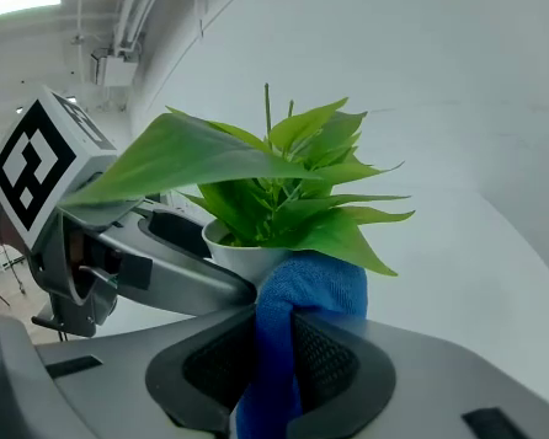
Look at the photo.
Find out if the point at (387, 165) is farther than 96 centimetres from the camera Nope.
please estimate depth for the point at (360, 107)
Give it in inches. Relative to the camera, the point at (360, 107) sits at a depth of 24.4 inches.
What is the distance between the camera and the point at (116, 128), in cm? The camera is separated from the point at (116, 128) by 373.9 centimetres.
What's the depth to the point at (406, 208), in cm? Relative to the camera, the point at (406, 208) sits at a depth of 59.2 centimetres.
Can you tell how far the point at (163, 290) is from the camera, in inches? In camera coordinates, the point at (163, 290) has a depth of 3.7 inches.
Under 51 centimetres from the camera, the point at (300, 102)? Nope.
